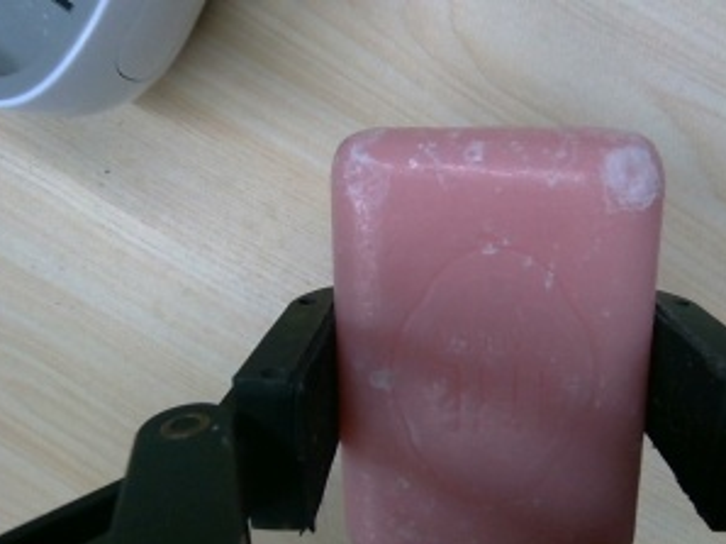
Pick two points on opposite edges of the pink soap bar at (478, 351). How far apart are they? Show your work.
Actual size ≈ 4.7 cm
Endpoints: (339, 351), (649, 351)
Size in the image = 649 - 339 = 310 px
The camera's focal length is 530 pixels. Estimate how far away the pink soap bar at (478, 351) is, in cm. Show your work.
Depth = focal length · actual size / size in the image = 530 · 4.7 / 310 = 8.0 cm
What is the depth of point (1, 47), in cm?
13.8
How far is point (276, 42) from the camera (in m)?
0.17
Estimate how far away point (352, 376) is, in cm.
8.2
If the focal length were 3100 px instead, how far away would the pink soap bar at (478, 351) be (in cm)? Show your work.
Depth = focal length · actual size / size in the image = 3100 · 4.7 / 310 = 47.0 cm
